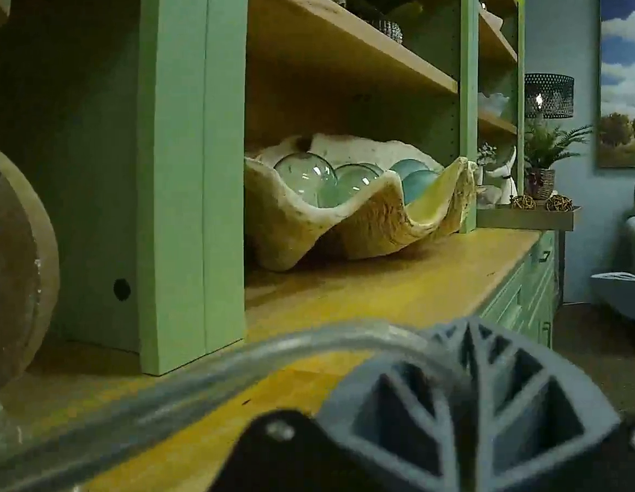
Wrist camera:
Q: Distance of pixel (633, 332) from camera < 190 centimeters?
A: No
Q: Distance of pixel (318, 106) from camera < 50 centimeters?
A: No
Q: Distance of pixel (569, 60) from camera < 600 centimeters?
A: Yes
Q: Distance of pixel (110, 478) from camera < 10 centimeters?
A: No
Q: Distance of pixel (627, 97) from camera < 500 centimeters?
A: Yes
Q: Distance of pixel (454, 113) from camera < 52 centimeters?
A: No
